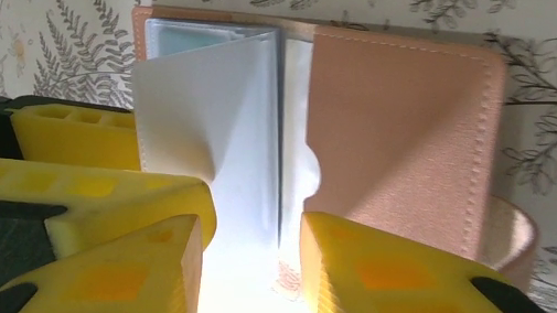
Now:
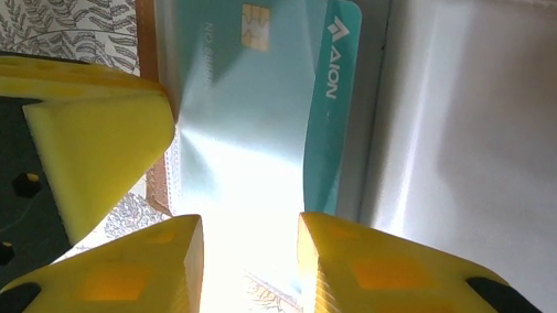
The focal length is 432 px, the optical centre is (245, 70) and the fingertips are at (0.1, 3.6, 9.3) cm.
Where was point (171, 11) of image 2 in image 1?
[158, 57]
